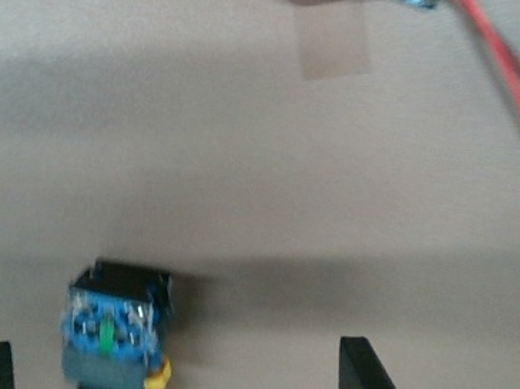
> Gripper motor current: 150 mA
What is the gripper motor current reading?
The gripper motor current is 150 mA.
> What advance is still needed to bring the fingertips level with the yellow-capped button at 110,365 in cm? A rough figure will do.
approx. 4cm
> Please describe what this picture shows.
A blurry view of a plain greyish-beige surface, with a small blue and black part with a yellow end at the lower left, a long red object at the top right, and dark gripper tips at the bottom edge.
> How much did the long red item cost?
Can't tell from the photo.
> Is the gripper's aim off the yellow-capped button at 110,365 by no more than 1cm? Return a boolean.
false
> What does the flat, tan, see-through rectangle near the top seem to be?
It looks like a piece of tape stuck to the surface.
